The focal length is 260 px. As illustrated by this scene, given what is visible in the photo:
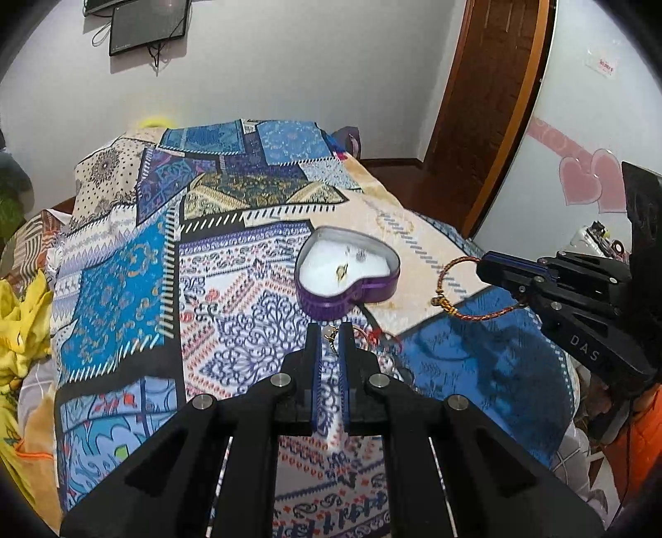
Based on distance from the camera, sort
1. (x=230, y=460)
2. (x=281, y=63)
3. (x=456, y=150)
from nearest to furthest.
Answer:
(x=230, y=460) < (x=281, y=63) < (x=456, y=150)

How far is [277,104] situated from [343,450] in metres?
1.534

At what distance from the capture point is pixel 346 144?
1.363 meters

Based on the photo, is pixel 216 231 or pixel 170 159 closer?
pixel 216 231

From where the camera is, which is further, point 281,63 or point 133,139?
point 281,63

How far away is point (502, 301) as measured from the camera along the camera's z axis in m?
0.235

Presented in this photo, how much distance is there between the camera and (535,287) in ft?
0.379

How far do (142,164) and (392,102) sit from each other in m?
1.719

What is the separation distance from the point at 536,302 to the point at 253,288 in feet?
0.774

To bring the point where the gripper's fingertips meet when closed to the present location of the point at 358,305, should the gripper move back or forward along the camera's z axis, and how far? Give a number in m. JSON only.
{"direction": "forward", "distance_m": 0.102}

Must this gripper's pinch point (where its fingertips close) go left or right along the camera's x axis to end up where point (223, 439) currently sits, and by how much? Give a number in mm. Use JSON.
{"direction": "left", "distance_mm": 33}

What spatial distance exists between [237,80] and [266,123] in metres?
0.678

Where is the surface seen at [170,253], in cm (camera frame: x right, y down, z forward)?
(-18.4, -1.6, 24.9)

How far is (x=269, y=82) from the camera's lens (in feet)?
3.577

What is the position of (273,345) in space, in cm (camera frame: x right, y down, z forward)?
(-4.8, 6.5, 20.0)

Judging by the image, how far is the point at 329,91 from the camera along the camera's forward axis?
1288 millimetres

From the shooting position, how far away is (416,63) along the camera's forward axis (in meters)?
1.333

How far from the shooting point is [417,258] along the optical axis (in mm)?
282

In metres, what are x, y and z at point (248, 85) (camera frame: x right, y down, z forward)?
(-0.445, -0.965, 1.052)

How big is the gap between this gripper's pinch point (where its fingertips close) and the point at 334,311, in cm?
8.6

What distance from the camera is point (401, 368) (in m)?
0.189

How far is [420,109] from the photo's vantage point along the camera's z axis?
5.524ft

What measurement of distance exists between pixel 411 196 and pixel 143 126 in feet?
5.792

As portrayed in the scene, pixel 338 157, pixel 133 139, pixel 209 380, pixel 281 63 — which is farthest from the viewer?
pixel 281 63

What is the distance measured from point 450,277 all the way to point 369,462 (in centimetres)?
20.3

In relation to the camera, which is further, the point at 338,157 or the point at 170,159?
the point at 338,157

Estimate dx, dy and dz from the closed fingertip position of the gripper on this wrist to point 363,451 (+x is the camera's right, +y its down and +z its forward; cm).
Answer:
(2.2, 9.0, 0.8)
